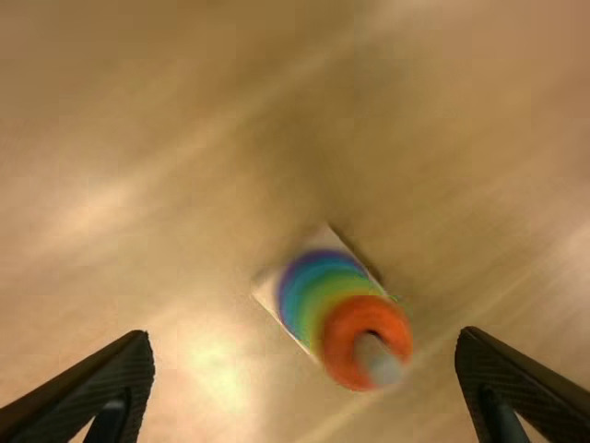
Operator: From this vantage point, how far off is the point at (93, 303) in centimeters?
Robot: 31 cm
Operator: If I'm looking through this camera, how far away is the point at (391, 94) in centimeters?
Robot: 33 cm
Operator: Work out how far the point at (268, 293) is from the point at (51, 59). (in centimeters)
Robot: 27 cm
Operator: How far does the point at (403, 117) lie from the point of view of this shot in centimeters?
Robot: 33 cm
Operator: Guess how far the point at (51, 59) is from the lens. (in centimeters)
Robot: 31 cm
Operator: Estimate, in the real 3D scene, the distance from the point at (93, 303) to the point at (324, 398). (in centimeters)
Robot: 22 cm
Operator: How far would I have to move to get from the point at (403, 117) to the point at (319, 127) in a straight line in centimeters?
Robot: 8 cm
